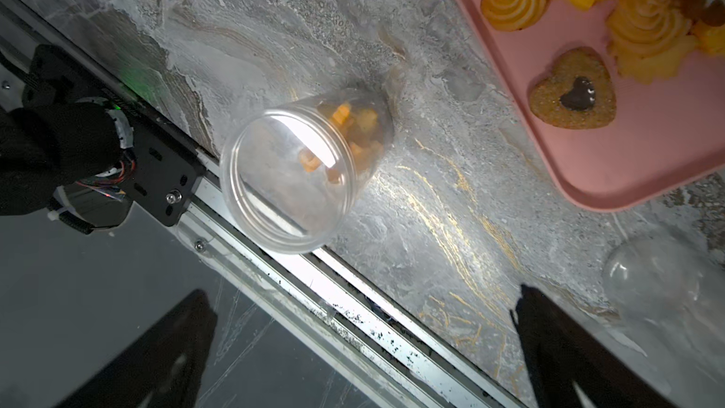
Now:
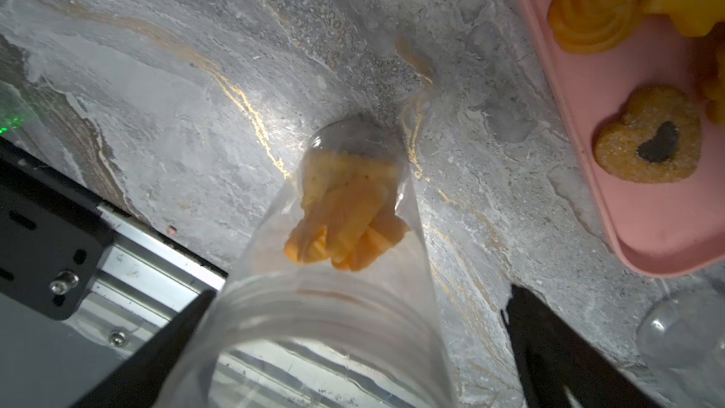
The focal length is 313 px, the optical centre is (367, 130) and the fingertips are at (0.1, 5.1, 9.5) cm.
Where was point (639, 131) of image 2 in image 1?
[558, 84]
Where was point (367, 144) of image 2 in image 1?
[362, 102]
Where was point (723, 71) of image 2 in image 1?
[610, 34]
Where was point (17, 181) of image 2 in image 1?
[155, 130]
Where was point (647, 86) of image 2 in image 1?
[564, 52]
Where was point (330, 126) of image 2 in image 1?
[337, 92]
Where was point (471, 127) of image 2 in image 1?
[435, 90]
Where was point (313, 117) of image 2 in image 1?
[327, 86]
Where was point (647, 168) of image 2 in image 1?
[570, 115]
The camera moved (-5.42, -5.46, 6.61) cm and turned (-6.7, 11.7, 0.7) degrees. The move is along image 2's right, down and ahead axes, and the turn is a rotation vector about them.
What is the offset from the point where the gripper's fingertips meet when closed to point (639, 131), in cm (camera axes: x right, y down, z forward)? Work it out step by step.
Match in image 1: (558, 84)
Lens distortion: small
With the camera's turn undone = (558, 84) rotated by (6.7, -11.7, -0.7) degrees = (482, 50)
Parallax in x = 482 − 639 = -157 px
Pixels from centre = 482 − 367 = 115 px
Depth = (focal length × move right − pixels from centre × move ahead) / parallax = (313 × (-5.42) − 115 × 6.61) / (-157) = (-1696.46 − 760.15) / (-157) = -2456.61 / (-157) = 15.6 cm
Right of the camera = (x − centre x) × depth / focal length = (639 − 367) × 15.6 / 313 = 13.6 cm
Down from the camera = (y − centre y) × depth / focal length = (131 − 130) × 15.6 / 313 = 0.0 cm
Offset = (right, down, depth) − fingertips = (13.6, 0.0, 15.6) − (0.1, 5.1, 9.5) = (13.5, -5.1, 6.1) cm
Would closing now pinch that exact spot? no
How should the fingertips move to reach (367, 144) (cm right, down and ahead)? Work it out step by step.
Match in image 1: (362, 102)
Lens distortion: small
With the camera's turn undone = (362, 102) rotated by (6.7, -11.7, -0.7) degrees = (296, 64)
Parallax in y = 64 − 144 = -80 px
Pixels from centre = 64 − 130 = -66 px
Depth = (focal length × move down − pixels from centre × move ahead) / parallax = (313 × (-5.46) − (-66) × 6.61) / (-80) = (-1708.98 − (-436.26)) / (-80) = -1272.72 / (-80) = 15.9 cm
Right of the camera = (x − centre x) × depth / focal length = (367 − 367) × 15.9 / 313 = 0.0 cm
Down from the camera = (y − centre y) × depth / focal length = (144 − 130) × 15.9 / 313 = 0.7 cm
Offset = (right, down, depth) − fingertips = (0.0, 0.7, 15.9) − (0.1, 5.1, 9.5) = (-0.1, -4.4, 6.4) cm
Would closing now pinch that exact spot? no
